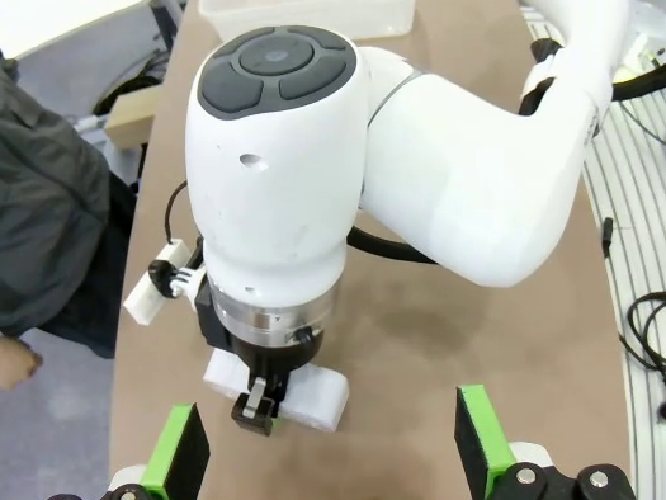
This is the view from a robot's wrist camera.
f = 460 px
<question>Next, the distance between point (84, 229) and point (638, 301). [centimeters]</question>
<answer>84.9 centimetres</answer>
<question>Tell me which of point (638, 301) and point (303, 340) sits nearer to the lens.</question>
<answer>Point (303, 340)</answer>
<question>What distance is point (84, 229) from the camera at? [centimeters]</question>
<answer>64.7 centimetres</answer>
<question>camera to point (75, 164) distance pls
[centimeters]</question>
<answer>63.7 centimetres</answer>
